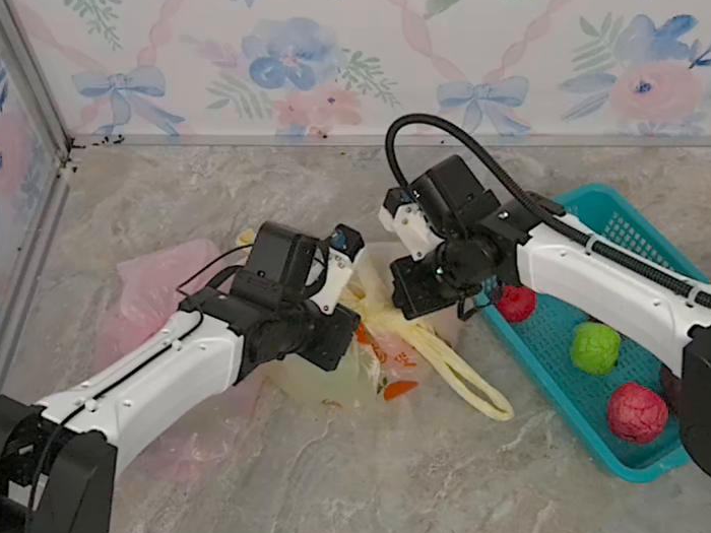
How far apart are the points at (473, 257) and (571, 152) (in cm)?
58.8
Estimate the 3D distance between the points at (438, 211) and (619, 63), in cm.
55.3
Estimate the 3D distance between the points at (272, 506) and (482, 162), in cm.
47.0
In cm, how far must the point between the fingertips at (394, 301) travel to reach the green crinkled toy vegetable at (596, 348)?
25.5
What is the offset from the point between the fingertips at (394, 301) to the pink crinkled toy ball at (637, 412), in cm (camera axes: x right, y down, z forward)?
27.9, 12.3, -5.6
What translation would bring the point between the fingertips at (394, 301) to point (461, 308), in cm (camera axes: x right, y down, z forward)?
7.1, -0.4, -10.9
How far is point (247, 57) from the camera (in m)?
1.16
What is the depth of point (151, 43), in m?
1.13
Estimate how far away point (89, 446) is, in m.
0.46
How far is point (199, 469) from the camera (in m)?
0.89
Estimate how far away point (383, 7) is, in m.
1.08
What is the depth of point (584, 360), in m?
0.94
